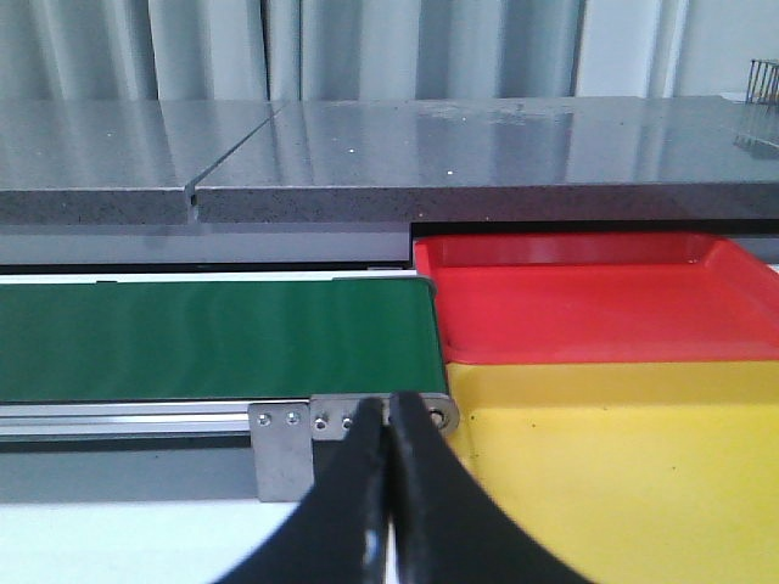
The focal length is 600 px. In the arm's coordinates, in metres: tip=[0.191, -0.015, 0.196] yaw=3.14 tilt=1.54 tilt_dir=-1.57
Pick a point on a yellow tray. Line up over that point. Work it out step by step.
Yellow tray: pixel (637, 467)
Going straight down, the gripper lands: below the image
Offset right in the image ≈ 0.136 m
Offset up in the image ≈ 0.201 m
Image right, in the arm's axes = (cos(yaw), sin(yaw)) = (cos(3.14), sin(3.14)) = (-1.000, 0.002)
Image up, in the arm's axes = (-sin(yaw), cos(yaw)) = (-0.002, -1.000)
Move = offset right × image right + offset up × image up = 0.136 × (-1.000, 0.002) + 0.201 × (-0.002, -1.000) = (-0.136, -0.201) m
Target = tip + move = (0.191, -0.015) + (-0.136, -0.201) = (0.055, -0.216) m
Distance to move = √((-0.136)² + (-0.201)²) = 0.243 m
Lined up before the move (within 0.02 m)? 0.243 ≥ 0.02, so no
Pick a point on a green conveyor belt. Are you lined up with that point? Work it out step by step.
Green conveyor belt: pixel (110, 341)
Going straight down, the gripper lands: below the image
Offset right in the image ≈ -0.187 m
Offset up in the image ≈ 0.244 m
Image right, in the arm's axes = (cos(yaw), sin(yaw)) = (cos(3.14), sin(3.14)) = (-1.000, 0.002)
Image up, in the arm's axes = (-sin(yaw), cos(yaw)) = (-0.002, -1.000)
Move = offset right × image right + offset up × image up = -0.187 × (-1.000, 0.002) + 0.244 × (-0.002, -1.000) = (0.187, -0.244) m
Target = tip + move = (0.191, -0.015) + (0.187, -0.244) = (0.378, -0.259) m
Distance to move = √(0.187² + (-0.244)²) = 0.307 m
Lined up (within 0.02 m)? 0.307 ≥ 0.02, so no
